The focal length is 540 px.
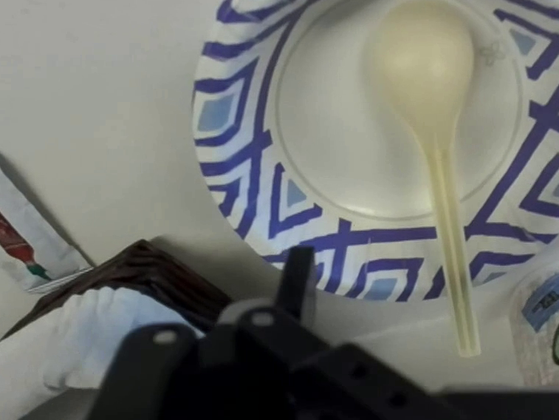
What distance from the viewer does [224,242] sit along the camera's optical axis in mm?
265

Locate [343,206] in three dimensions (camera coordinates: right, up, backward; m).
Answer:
(0.029, 0.002, -0.241)

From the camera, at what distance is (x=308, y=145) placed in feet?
0.750

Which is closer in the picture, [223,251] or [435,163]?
[435,163]

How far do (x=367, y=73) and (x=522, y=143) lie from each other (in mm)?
71

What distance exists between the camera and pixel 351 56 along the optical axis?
0.680 ft

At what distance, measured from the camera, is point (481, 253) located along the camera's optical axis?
0.714 ft

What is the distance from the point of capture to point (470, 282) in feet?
0.713

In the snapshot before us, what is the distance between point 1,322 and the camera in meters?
0.309

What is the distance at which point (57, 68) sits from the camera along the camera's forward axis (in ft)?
0.740

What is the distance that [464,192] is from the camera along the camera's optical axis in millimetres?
232

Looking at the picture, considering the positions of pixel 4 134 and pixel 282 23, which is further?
pixel 4 134

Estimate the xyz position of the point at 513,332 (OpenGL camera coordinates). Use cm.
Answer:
(11.9, -6.3, -26.3)

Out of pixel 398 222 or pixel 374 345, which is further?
pixel 374 345

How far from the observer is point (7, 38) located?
0.726 feet

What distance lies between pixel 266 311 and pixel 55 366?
4.15 inches

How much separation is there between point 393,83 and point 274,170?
5.9 cm

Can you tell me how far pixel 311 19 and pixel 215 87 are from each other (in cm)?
4.6

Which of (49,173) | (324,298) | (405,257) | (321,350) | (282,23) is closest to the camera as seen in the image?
(321,350)

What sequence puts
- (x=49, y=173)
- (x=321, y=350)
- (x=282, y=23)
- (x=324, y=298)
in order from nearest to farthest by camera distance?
(x=321, y=350) → (x=282, y=23) → (x=49, y=173) → (x=324, y=298)

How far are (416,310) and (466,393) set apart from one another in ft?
0.625

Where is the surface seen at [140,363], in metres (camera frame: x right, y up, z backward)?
(-0.025, -0.028, -0.104)
